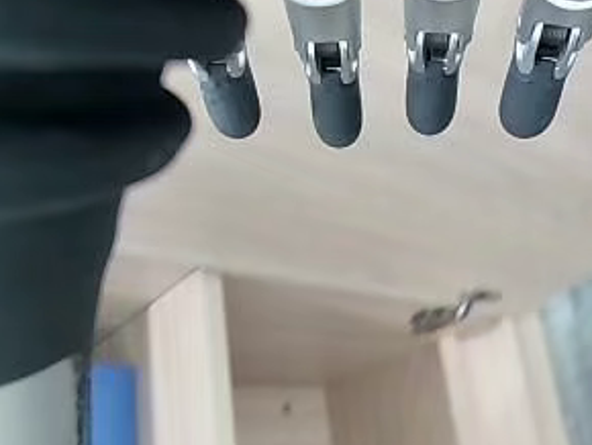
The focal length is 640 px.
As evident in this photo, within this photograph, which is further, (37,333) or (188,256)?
(188,256)

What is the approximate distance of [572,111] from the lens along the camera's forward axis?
1.562 feet

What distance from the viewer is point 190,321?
21.40 inches

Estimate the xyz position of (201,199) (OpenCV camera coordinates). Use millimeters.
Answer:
(-69, -17, 474)

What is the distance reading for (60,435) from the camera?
0.07m

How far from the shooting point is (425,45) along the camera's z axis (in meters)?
0.17

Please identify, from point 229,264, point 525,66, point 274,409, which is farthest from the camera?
point 274,409

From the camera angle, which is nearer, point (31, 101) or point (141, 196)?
point (31, 101)

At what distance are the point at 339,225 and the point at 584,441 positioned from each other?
1.382 feet

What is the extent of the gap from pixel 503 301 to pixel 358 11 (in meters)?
0.68

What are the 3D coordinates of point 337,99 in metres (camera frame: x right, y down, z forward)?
(0.011, -0.032, 0.170)

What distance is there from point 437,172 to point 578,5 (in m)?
0.38

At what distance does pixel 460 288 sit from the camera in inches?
27.74

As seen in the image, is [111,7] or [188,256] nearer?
[111,7]

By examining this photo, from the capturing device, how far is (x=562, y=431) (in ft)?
2.41

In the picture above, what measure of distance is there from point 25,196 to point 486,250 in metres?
0.62

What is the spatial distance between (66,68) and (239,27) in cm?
2.2

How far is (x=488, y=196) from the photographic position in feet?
1.80

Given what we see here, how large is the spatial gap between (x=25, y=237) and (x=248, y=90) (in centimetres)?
9.2

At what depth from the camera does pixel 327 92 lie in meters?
0.17

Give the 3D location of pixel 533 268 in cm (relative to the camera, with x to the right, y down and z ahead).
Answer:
(26.2, 5.1, 70.0)

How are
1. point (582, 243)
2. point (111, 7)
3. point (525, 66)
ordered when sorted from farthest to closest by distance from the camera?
point (582, 243) → point (525, 66) → point (111, 7)

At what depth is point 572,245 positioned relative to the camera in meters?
0.67
